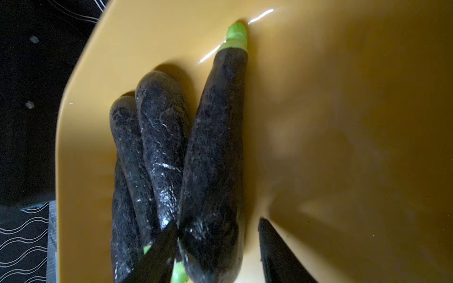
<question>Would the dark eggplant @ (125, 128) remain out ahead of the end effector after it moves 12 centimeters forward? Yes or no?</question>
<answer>No.</answer>
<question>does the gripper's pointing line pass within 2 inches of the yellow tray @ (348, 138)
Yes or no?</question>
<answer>No.</answer>
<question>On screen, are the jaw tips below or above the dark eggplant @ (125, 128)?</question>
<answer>Below.</answer>
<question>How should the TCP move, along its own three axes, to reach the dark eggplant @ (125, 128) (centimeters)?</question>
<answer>Left 8.2 centimeters / up 3.5 centimeters / forward 6.2 centimeters.</answer>
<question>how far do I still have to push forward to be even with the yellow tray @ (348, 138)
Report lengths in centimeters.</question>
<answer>0.7 centimeters.</answer>
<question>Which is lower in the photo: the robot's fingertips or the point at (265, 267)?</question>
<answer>The point at (265, 267).</answer>
